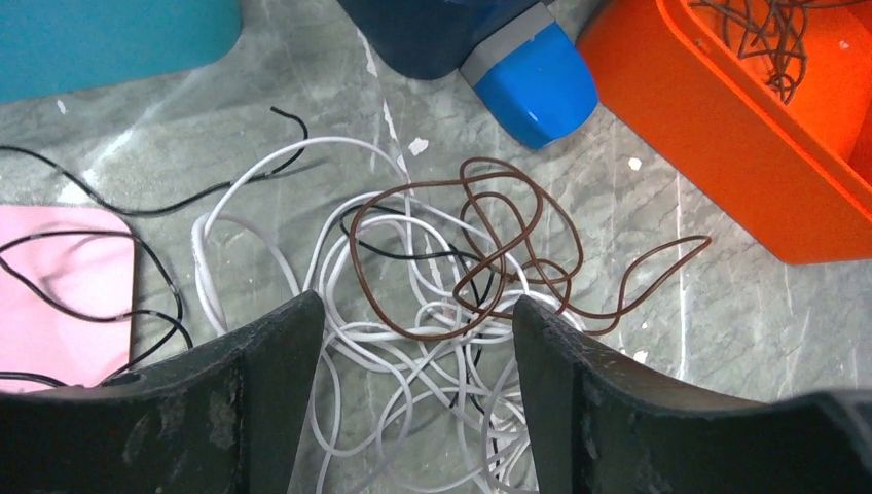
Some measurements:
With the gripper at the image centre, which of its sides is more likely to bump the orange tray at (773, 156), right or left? right
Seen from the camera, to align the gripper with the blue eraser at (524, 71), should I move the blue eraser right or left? left
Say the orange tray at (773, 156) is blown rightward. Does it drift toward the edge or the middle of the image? the edge
